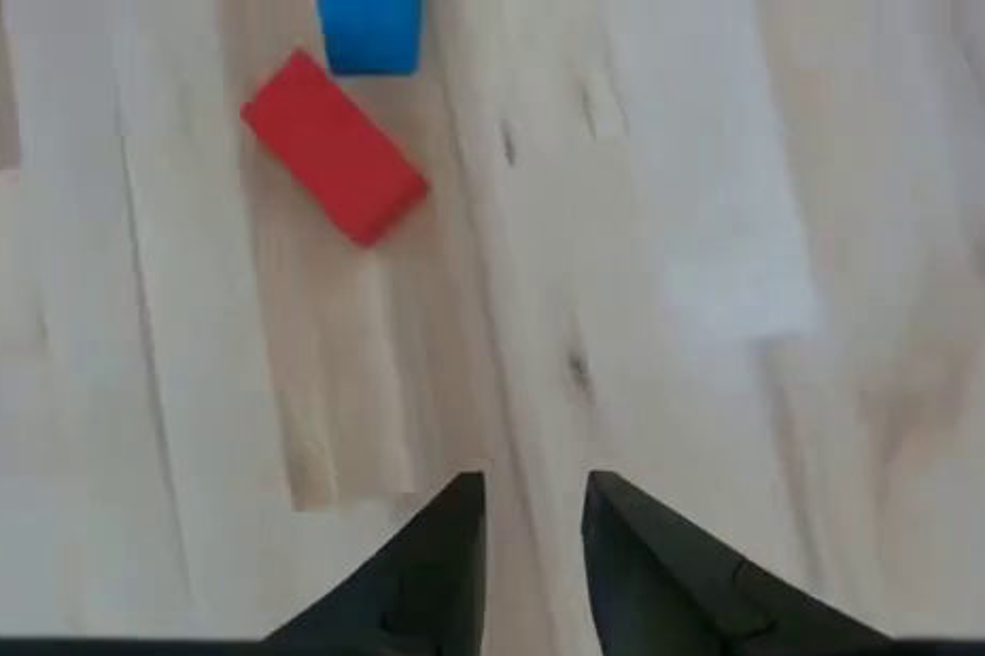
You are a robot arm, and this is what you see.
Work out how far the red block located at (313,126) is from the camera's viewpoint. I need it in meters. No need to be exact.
0.22m
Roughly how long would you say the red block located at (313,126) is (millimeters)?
63mm
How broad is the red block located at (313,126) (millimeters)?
29mm
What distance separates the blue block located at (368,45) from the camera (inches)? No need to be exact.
9in
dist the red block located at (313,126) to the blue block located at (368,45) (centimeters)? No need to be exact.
3cm
